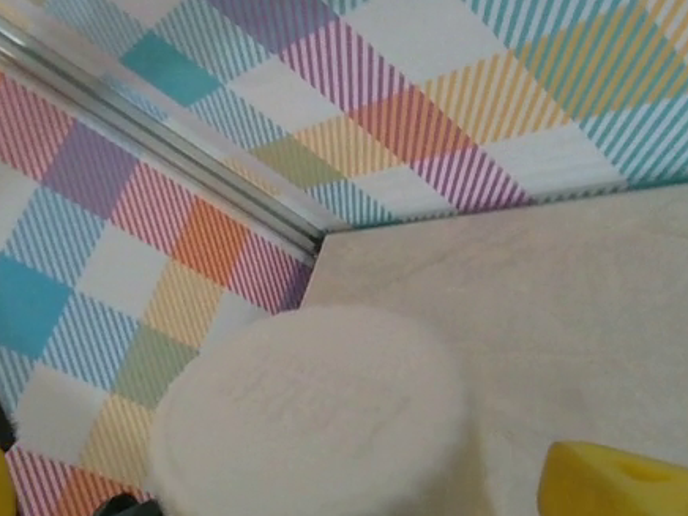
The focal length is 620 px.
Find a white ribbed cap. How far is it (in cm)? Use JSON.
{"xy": [317, 471], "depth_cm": 6.6}
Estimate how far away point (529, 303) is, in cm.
51.7
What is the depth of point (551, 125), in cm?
48.2
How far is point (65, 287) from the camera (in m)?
0.689
